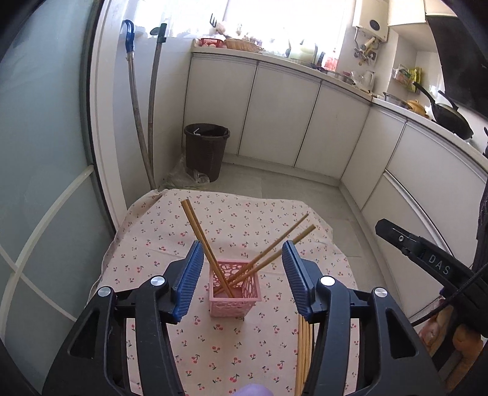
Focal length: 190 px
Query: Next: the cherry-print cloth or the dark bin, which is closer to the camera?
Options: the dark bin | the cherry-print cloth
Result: the cherry-print cloth
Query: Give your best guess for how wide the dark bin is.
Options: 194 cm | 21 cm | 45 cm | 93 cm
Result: 21 cm
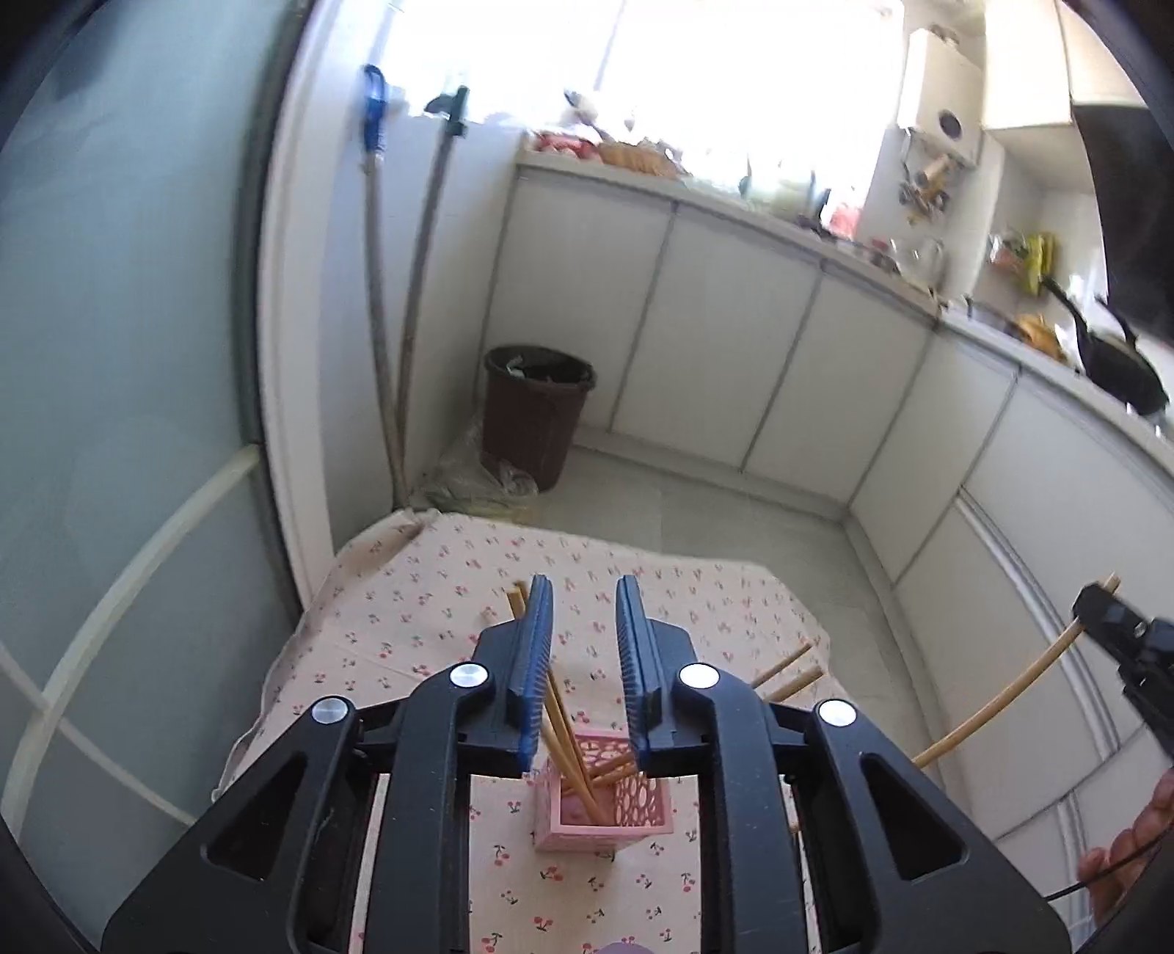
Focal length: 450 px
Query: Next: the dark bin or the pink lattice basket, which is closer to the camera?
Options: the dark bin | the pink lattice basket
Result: the pink lattice basket
